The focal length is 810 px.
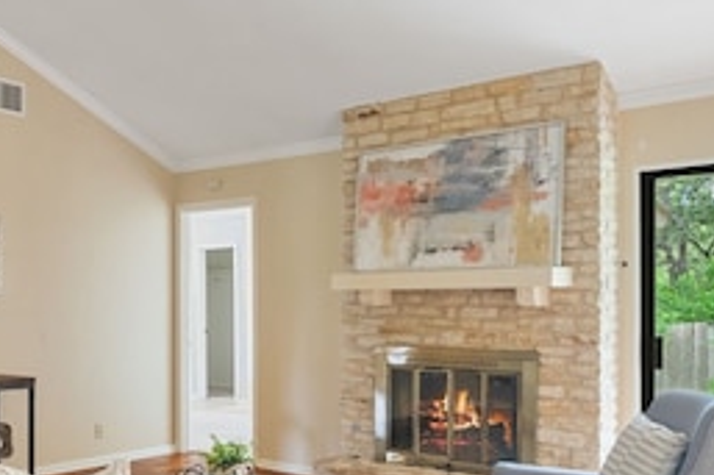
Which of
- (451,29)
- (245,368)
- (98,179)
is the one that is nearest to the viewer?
(451,29)

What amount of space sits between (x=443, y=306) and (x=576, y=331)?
86 cm

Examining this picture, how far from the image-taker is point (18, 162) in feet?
18.6

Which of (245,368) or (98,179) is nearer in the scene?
(98,179)

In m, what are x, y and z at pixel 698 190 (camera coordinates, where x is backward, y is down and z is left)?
(-5.06, -0.24, -1.86)

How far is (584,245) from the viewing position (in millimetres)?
4932

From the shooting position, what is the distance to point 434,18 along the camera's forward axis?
475 centimetres

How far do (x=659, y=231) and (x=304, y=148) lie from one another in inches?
99.1

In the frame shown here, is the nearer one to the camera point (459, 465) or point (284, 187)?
point (459, 465)

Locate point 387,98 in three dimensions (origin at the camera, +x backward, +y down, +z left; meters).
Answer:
(-5.64, -0.91, -0.16)

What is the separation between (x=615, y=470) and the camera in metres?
3.36

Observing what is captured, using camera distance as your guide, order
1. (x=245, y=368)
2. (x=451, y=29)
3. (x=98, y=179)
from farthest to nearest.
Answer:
(x=245, y=368) > (x=98, y=179) > (x=451, y=29)

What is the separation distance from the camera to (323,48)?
17.1 ft

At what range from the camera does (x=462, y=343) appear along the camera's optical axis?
5.31m

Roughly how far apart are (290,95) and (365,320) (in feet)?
5.42

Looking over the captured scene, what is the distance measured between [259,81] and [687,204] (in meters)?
2.74

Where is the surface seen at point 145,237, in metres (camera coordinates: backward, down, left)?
(-6.65, 0.00, 1.79)

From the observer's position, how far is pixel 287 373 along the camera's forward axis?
246 inches

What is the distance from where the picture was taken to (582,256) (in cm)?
494

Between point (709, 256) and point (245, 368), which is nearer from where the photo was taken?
point (709, 256)

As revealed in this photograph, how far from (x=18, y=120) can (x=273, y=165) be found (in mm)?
1981

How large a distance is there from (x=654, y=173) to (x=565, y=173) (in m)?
0.56

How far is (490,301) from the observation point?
5238 millimetres
